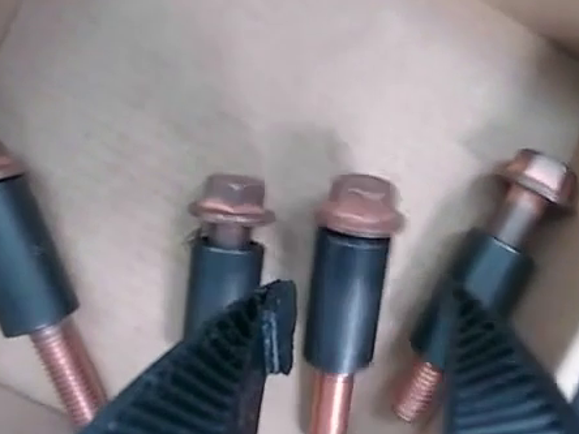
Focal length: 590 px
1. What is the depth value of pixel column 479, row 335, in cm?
That's 10.9 cm.
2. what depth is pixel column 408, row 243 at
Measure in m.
That's 0.158 m.
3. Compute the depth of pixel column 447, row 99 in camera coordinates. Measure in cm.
Close to 15.3 cm.
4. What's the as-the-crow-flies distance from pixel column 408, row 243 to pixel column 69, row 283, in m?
My estimate is 0.089 m.
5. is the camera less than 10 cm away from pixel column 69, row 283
no
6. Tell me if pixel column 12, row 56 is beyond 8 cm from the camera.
yes
